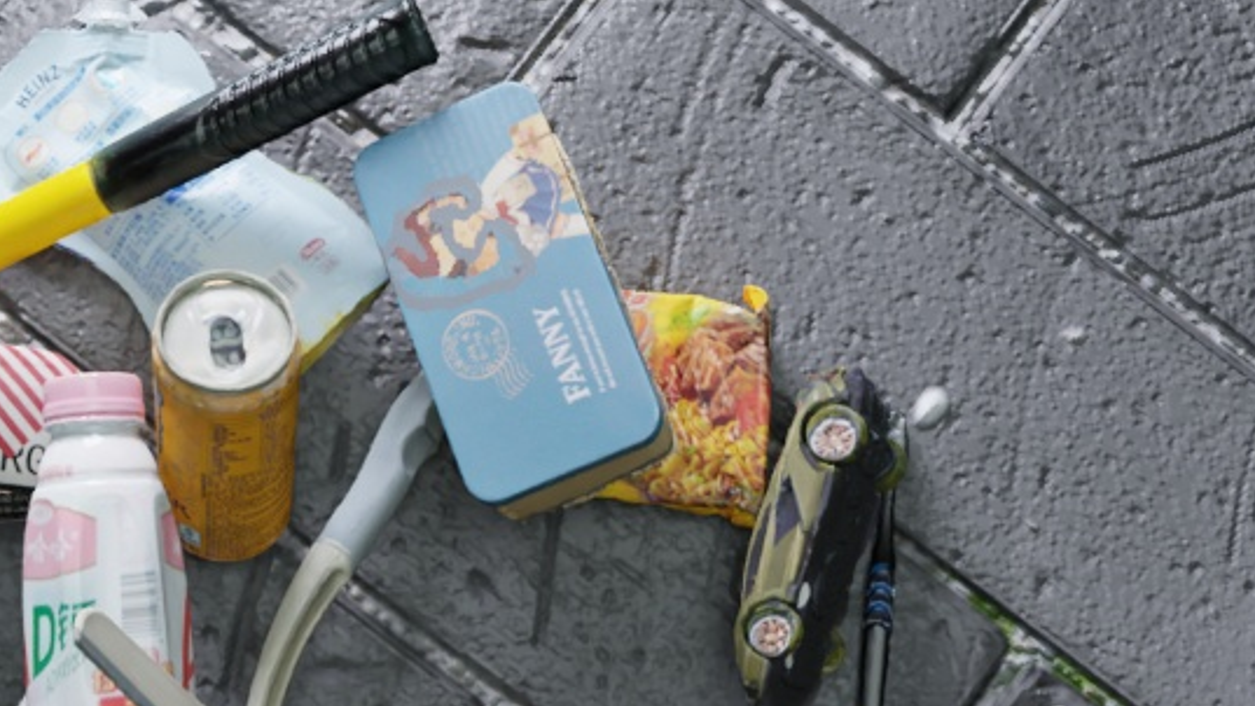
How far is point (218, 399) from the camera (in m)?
0.847
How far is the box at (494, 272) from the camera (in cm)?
89.2
